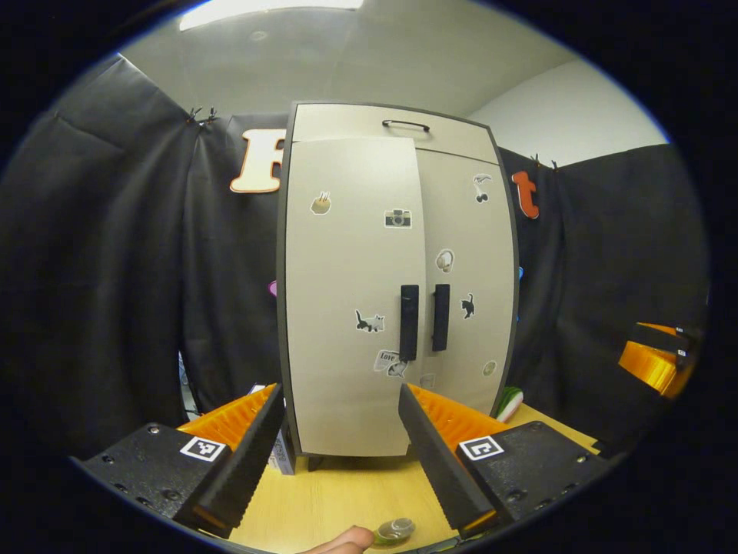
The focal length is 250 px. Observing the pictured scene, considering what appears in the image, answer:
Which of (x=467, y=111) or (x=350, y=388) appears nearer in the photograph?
(x=350, y=388)

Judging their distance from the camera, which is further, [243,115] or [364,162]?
[243,115]

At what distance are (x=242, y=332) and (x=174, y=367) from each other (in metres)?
0.286

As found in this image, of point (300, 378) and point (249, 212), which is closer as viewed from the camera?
point (300, 378)

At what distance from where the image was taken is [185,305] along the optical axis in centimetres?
64.2

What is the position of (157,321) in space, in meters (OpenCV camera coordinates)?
(-0.594, 0.142, 0.496)

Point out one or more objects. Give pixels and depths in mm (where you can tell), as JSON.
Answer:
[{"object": "desk", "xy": [344, 493]}, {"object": "cabinet", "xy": [393, 284], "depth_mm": 392}, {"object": "bottle", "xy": [394, 529]}]

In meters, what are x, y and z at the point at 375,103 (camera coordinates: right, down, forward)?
(0.033, -0.499, 0.477)

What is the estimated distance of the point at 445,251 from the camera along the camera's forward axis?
1.418 feet

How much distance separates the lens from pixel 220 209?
704mm

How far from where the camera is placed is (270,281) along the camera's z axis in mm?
775

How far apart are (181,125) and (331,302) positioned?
0.912 m

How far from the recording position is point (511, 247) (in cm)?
46.2

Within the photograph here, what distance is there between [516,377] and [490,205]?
92.6cm

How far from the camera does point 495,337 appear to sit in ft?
1.490

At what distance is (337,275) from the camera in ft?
1.313

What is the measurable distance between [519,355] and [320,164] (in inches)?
43.37

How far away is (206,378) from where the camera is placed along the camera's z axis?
2.177ft
